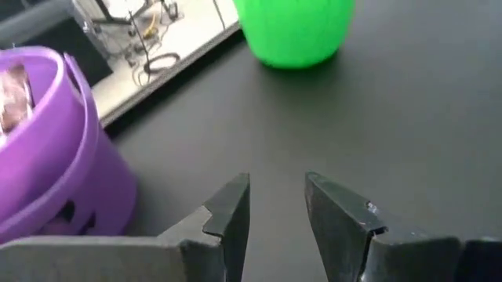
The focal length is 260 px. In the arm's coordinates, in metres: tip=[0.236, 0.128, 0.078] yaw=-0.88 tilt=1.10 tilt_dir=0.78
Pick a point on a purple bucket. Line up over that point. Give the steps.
Purple bucket: pixel (68, 184)
Spot straight below the gripper: (288, 255)
Gap right in the image ≈ -0.117 m
Gap up in the image ≈ 0.018 m
Image right, in the arm's axes = (cos(yaw), sin(yaw)) = (cos(-0.88), sin(-0.88)) = (0.637, -0.771)
Image up, in the arm's axes = (-sin(yaw), cos(yaw)) = (0.771, 0.637)
Move = gap right × image right + gap up × image up = -0.117 × (0.637, -0.771) + 0.018 × (0.771, 0.637) = (-0.061, 0.102) m
Goal = tip + move = (0.236, 0.128) + (-0.061, 0.102) = (0.175, 0.230) m
Length of the move = √((-0.061)² + 0.102²) = 0.119 m
Already lined up (within 0.02 m)? 0.119 ≥ 0.02, so no
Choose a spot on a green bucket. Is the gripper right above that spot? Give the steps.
Green bucket: pixel (295, 30)
Spot straight below the gripper: (288, 255)
Gap right in the image ≈ 0.028 m
Gap up in the image ≈ 0.189 m
Image right, in the arm's axes = (cos(yaw), sin(yaw)) = (cos(-0.88), sin(-0.88)) = (0.637, -0.771)
Image up, in the arm's axes = (-sin(yaw), cos(yaw)) = (0.771, 0.637)
Move = gap right × image right + gap up × image up = 0.028 × (0.637, -0.771) + 0.189 × (0.771, 0.637) = (0.164, 0.099) m
Goal = tip + move = (0.236, 0.128) + (0.164, 0.099) = (0.400, 0.227) m
Length of the move = √(0.164² + 0.099²) = 0.192 m
Lined up (within 0.02 m)? 0.192 ≥ 0.02, so no
